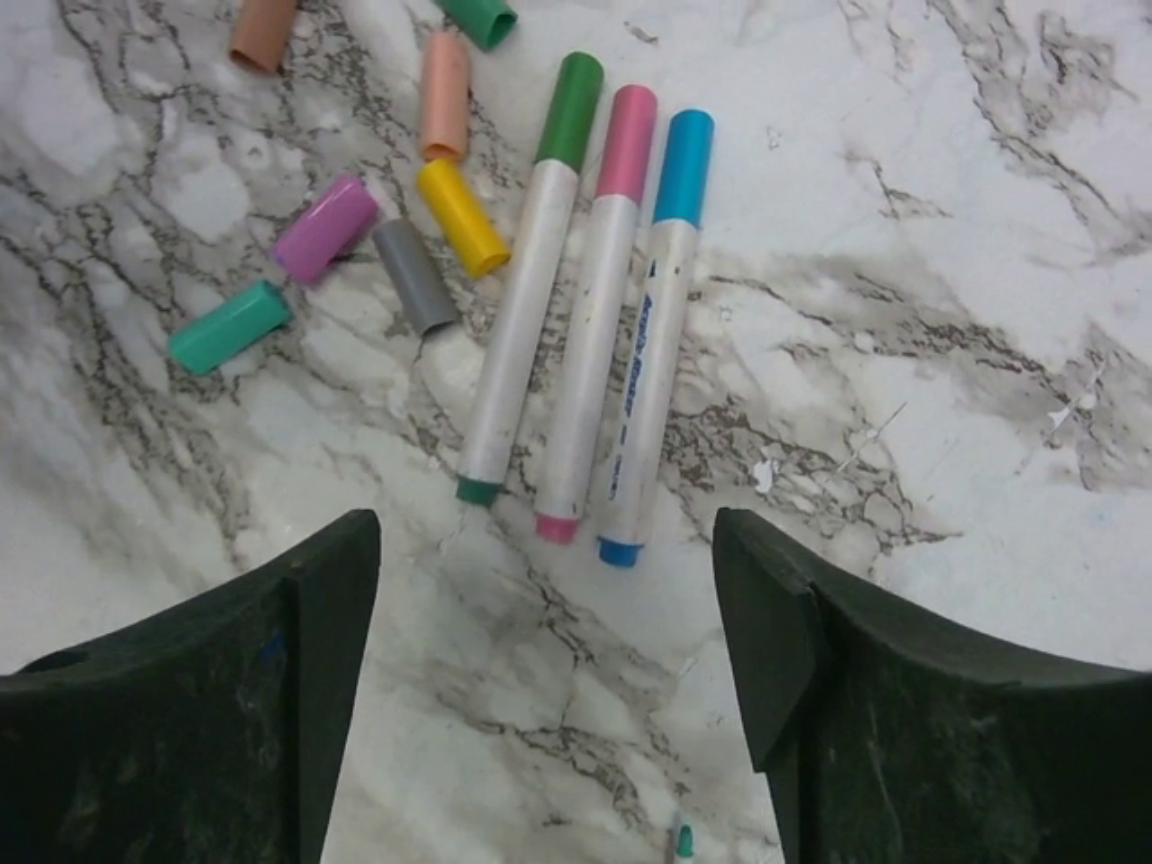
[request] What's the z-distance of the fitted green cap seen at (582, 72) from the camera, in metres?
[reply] Estimated at 0.185 m.
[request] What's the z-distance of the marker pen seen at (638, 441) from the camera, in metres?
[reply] Estimated at 0.185 m.
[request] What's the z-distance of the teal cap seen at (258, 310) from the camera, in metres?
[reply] Estimated at 0.186 m.
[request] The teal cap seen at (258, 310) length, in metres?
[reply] About 0.032 m.
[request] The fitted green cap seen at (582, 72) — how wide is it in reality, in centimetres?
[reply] roughly 1.2 cm
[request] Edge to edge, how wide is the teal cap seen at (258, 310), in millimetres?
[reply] About 12 mm, judging by the image.
